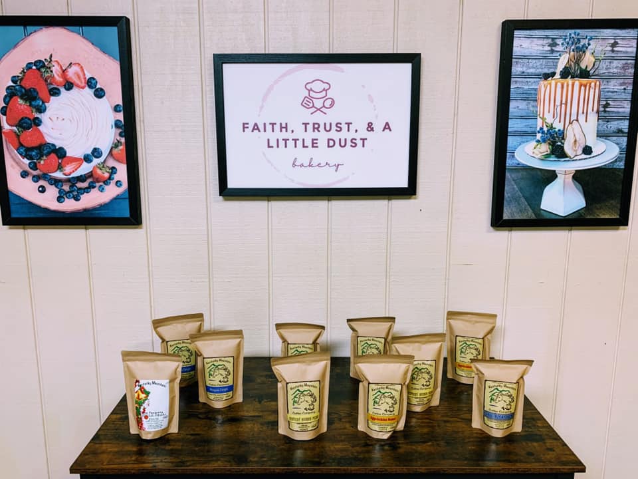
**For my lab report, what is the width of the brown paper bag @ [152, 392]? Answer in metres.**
0.14

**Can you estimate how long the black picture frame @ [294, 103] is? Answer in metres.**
0.60

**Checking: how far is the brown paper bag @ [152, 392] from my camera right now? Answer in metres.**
1.74

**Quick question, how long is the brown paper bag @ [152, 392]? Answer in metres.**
0.22

